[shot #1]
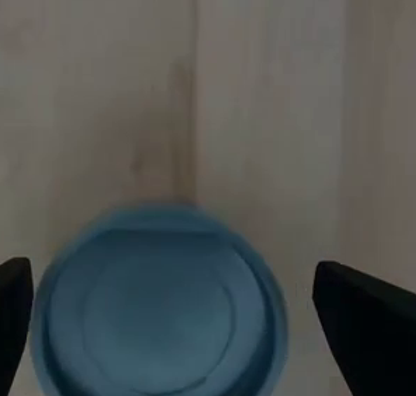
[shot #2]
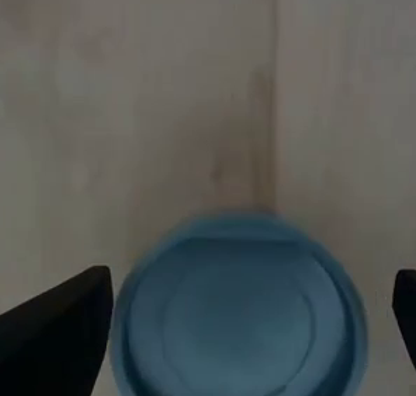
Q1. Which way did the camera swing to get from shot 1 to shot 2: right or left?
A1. Left.

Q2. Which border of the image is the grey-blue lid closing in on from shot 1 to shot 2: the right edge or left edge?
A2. Right edge.

